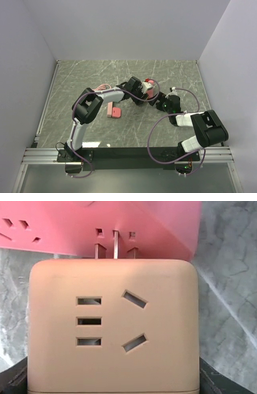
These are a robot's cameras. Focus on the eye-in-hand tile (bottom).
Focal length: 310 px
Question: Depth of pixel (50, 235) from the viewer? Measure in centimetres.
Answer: about 12.4 cm

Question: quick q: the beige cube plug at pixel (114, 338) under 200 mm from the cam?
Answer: yep

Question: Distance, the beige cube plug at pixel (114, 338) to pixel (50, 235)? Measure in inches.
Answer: about 2.1 in

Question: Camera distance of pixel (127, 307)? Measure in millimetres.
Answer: about 97 mm

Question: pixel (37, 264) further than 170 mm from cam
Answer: nope

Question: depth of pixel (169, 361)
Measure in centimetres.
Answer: about 9.6 cm

